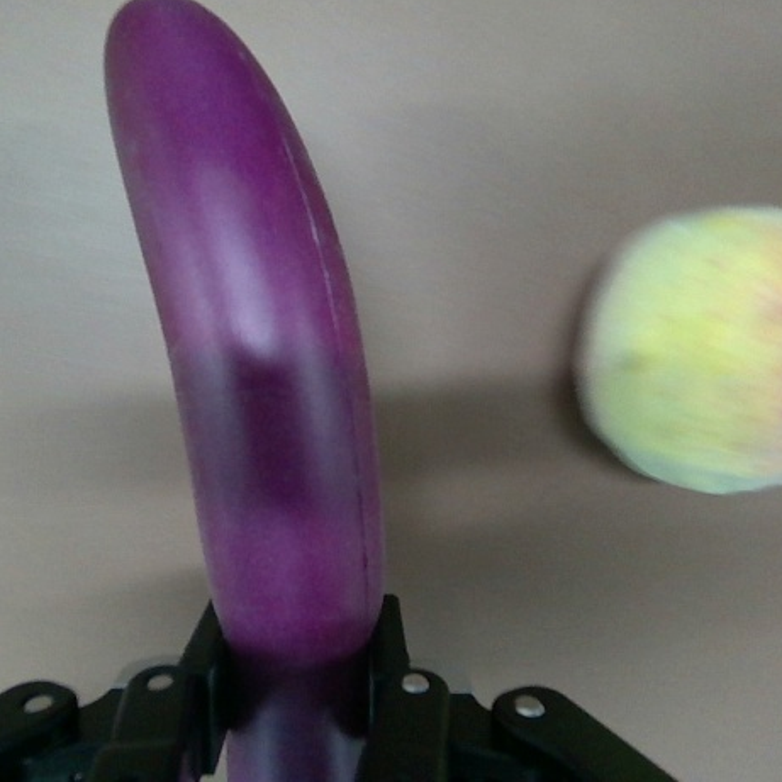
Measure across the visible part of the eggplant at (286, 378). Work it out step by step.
True size ~ 3.4 cm
Endpoints: (176, 399), (363, 365)
Size in the image = sqrt((363 - 176)**2 + (399 - 365)**2) = 190 px
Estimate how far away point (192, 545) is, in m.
0.215
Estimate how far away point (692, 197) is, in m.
0.217
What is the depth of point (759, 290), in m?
0.149
